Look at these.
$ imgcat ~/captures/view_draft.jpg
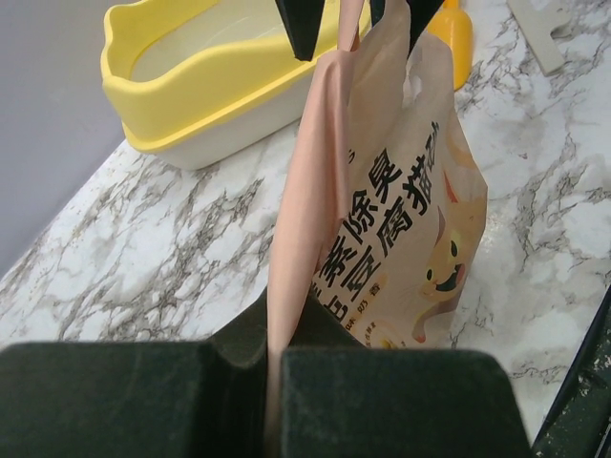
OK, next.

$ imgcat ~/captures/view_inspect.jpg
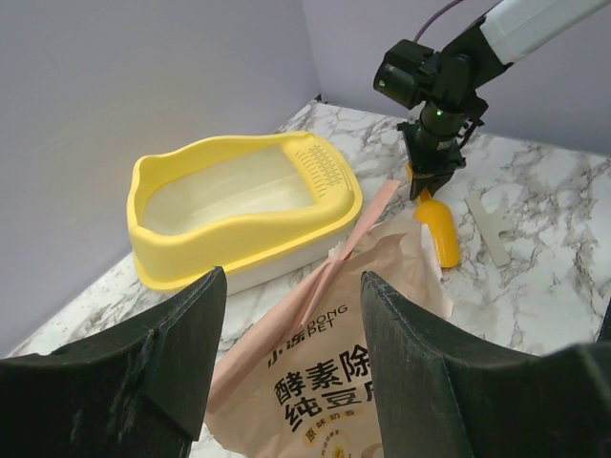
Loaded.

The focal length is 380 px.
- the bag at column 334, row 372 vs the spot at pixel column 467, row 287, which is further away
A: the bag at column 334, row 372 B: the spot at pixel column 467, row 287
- B
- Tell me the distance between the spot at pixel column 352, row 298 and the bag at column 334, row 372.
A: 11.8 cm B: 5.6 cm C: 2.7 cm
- B
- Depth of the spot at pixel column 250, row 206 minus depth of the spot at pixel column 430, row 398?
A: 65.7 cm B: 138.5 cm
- A
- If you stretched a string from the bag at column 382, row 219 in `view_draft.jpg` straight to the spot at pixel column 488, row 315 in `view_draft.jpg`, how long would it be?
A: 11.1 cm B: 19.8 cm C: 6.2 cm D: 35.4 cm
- B
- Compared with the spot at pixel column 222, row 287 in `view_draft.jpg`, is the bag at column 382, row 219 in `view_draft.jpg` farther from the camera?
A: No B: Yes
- A
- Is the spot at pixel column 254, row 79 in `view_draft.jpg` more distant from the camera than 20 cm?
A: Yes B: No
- A
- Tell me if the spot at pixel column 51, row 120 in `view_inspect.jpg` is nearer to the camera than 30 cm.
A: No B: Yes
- A
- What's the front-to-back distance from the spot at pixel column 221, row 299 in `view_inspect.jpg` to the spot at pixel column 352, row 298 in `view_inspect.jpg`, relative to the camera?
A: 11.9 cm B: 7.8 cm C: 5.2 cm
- A
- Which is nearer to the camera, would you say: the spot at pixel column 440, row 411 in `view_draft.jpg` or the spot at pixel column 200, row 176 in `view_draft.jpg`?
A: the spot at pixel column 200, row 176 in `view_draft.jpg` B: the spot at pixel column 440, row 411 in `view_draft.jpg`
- B
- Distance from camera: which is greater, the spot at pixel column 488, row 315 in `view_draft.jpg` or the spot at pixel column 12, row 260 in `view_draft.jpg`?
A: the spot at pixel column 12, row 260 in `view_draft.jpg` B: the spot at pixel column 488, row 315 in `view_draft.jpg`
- A
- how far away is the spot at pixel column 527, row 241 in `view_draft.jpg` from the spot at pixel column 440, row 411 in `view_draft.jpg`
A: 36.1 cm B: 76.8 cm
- A
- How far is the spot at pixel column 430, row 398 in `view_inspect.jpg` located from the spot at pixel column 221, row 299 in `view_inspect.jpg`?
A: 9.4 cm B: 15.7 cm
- A
